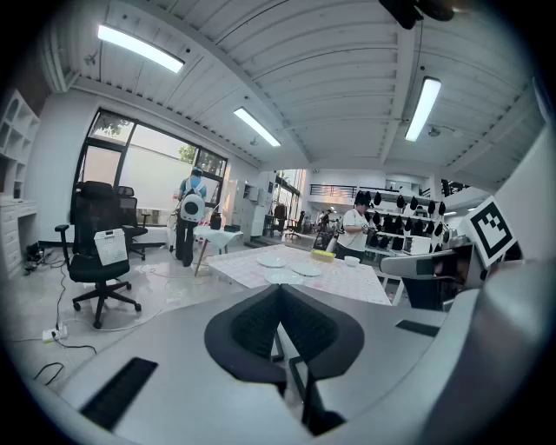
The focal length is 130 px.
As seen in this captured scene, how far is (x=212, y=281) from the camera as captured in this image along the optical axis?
1681 mm

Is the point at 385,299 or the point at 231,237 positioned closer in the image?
the point at 385,299

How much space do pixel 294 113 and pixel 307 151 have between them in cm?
145.4

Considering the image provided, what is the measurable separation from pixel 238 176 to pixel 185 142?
5.719ft

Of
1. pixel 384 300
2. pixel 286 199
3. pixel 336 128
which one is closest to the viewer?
pixel 384 300

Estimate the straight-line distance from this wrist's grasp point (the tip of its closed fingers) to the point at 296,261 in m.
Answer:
0.706

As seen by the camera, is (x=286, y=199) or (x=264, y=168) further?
(x=286, y=199)

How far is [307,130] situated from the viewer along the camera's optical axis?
8.135ft

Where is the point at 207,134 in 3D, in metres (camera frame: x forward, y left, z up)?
(2.667, 1.733, 2.137)

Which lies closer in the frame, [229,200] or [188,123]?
[188,123]

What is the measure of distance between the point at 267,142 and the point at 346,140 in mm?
1948

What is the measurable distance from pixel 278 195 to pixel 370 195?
3466mm

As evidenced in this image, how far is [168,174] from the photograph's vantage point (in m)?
2.419

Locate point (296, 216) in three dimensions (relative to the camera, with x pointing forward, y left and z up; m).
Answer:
(5.357, -0.790, 0.161)

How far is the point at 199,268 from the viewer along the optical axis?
1.913 meters

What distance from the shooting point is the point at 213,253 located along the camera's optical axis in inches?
95.74

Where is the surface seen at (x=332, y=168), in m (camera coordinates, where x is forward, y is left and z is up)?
(3.441, -1.564, 1.503)

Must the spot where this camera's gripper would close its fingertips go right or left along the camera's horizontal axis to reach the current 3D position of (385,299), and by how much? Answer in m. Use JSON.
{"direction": "right", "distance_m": 0.394}

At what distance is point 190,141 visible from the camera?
8.648ft

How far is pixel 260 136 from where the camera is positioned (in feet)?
9.498

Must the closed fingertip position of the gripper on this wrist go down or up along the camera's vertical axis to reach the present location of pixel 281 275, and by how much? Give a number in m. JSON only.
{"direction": "down", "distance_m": 0.175}

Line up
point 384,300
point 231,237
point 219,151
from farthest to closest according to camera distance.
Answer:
point 219,151, point 231,237, point 384,300

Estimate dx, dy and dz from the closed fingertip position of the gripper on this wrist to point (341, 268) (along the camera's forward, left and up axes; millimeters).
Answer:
(613, -382, -234)

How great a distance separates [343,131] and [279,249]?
2.771 meters

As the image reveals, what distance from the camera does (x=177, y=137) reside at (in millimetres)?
2350

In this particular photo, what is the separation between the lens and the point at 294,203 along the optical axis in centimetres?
531.5

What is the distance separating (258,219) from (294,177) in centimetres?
230.8
